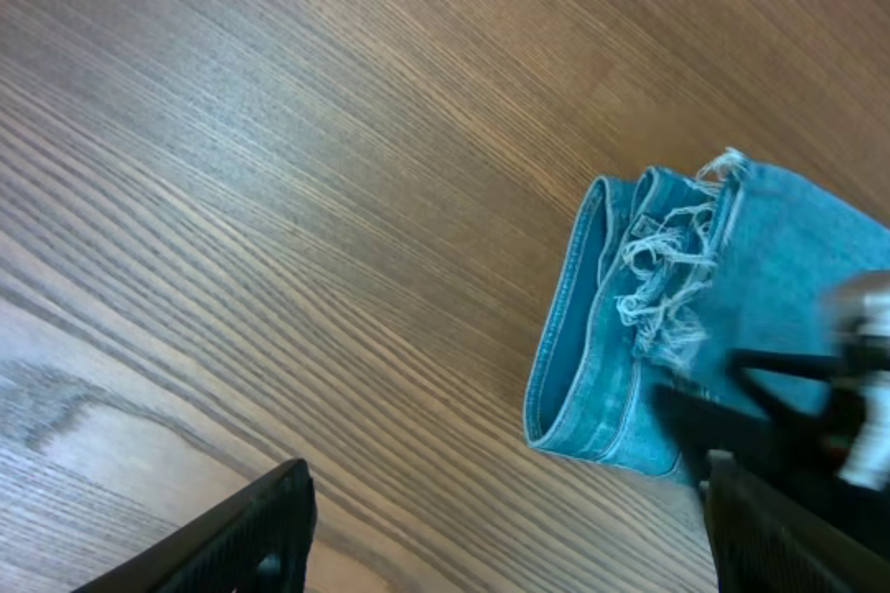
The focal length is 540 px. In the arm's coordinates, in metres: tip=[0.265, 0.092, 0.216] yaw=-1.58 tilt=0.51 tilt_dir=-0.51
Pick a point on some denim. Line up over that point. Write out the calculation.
Denim: at (706, 261)
Going straight down, the gripper lands at: (414, 347)
Error right in the image ~ 0.152 m
Error up in the image ~ 0.051 m
Image right, in the arm's axes = (cos(yaw), sin(yaw)) = (cos(-1.58), sin(-1.58)) = (-0.009, -1.000)
Image up, in the arm's axes = (-sin(yaw), cos(yaw)) = (1.000, -0.009)
Move = error right * image right + error up * image up = 0.152 * (-0.009, -1.000) + 0.051 * (1.000, -0.009) = (0.050, -0.152) m
New position = tip + move = (0.265, 0.092) + (0.050, -0.152) = (0.315, -0.060) m
Distance to move = sqrt(0.050**2 + (-0.152)**2) = 0.160 m
Lined up already (within 0.02 m)? 0.160 >= 0.02, so no
